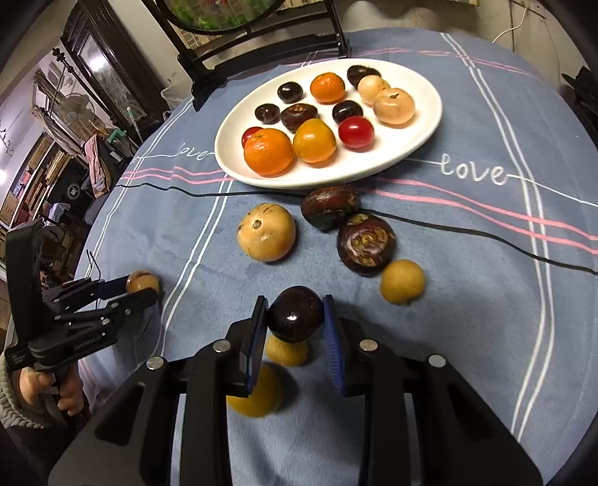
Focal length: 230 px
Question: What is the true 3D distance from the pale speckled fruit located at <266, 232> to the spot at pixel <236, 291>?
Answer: 60 millimeters.

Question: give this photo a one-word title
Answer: sorting

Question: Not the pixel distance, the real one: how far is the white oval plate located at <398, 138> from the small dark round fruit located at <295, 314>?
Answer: 181 millimeters.

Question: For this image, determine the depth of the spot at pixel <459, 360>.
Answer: 101 millimeters.

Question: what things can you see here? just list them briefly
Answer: grippers, assorted fruit, a plate, a tablecloth, a black cord, a hand

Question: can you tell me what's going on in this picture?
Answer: a gripper holds a dark round fruit over a blue tablecloth with more fruit scattered around and a plate of fruit behind it, while another gripper is held at the left.

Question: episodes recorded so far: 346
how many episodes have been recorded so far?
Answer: 346 episodes

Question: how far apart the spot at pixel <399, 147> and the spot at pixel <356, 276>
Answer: 120 millimeters.

